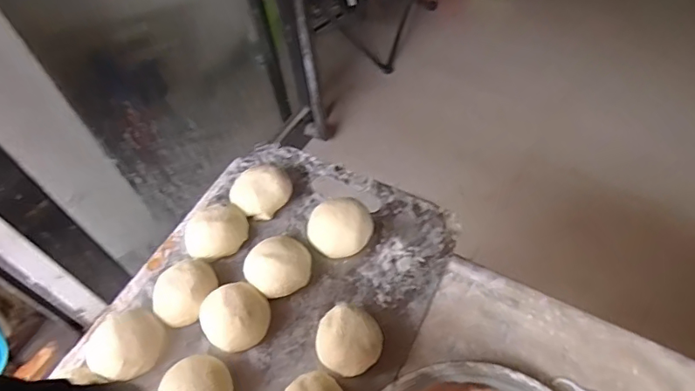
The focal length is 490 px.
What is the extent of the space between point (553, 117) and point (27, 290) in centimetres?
176.8

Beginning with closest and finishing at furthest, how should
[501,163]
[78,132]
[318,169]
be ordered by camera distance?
1. [318,169]
2. [78,132]
3. [501,163]

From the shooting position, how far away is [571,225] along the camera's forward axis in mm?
1440

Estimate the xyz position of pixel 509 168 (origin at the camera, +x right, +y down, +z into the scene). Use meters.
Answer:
(0.506, -0.086, 1.543)

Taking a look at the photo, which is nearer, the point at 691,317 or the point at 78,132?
the point at 78,132

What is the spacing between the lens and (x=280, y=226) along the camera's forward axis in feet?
1.98

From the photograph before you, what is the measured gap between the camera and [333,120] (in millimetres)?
1713

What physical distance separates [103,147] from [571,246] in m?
1.24

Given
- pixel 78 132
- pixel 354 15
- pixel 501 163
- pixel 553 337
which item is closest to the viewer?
pixel 553 337

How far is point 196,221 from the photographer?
567mm

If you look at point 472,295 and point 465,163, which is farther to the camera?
point 465,163

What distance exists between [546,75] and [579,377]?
5.903ft

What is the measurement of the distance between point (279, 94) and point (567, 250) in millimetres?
1013

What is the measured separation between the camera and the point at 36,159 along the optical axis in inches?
37.87

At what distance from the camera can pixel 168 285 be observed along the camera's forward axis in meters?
0.54

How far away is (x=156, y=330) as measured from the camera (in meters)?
0.53

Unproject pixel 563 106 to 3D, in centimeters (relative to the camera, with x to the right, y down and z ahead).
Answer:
(85.0, -34.9, 194.4)

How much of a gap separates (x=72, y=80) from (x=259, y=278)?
1.13 m

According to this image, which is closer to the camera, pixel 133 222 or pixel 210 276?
pixel 210 276

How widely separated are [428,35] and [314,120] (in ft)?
2.49

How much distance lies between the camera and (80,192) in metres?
1.06

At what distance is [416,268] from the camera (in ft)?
1.82

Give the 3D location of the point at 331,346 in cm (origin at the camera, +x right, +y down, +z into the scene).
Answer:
(-1.6, 14.6, 47.7)
